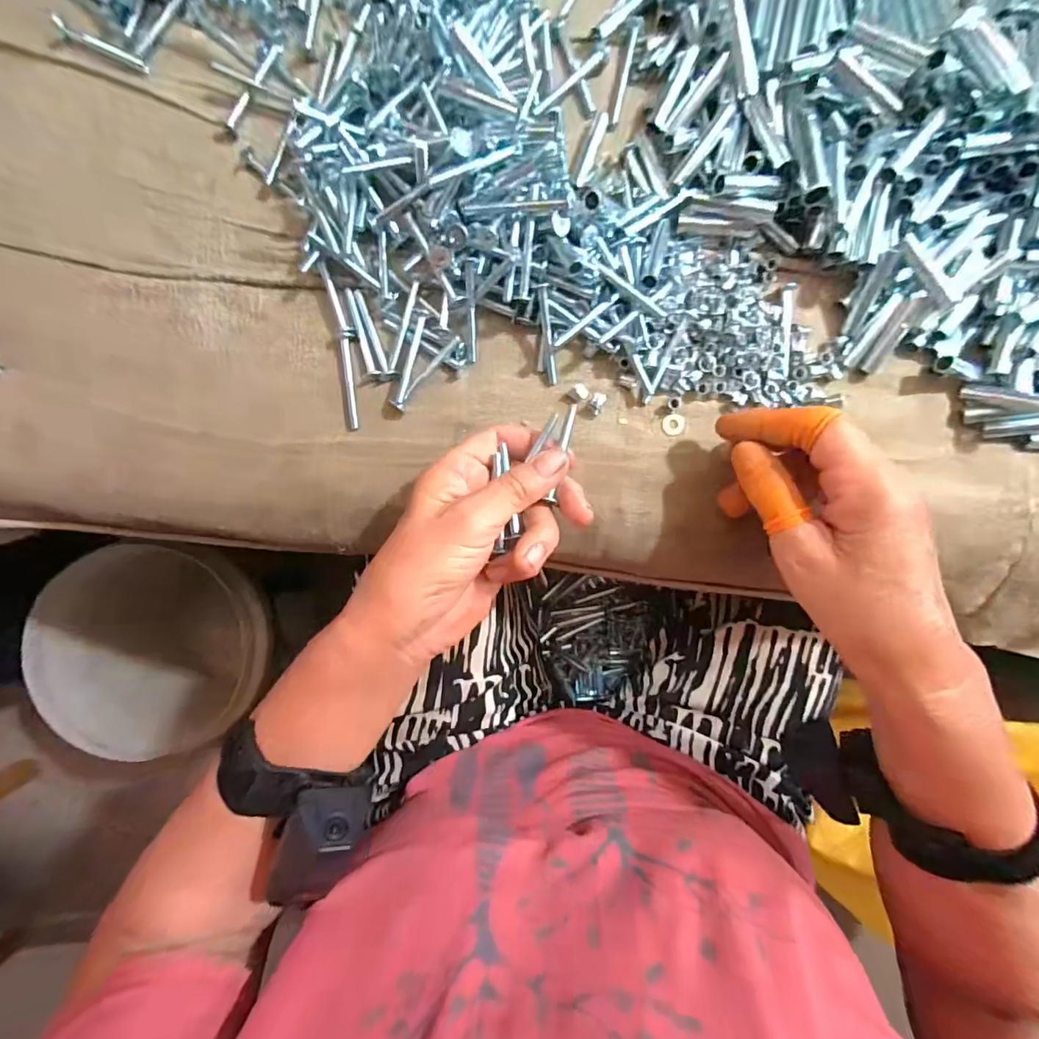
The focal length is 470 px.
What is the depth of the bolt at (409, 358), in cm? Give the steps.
Edge pixels: (425, 316), (395, 410)
Physical span ≈ 5.9 cm
Span in the image = √((425 − 395)² + (410 − 316)²) = 99 px
Distance from the camera = focal length × physical span / span in the image = 470 × 5.9 / 99 = 28.0 cm
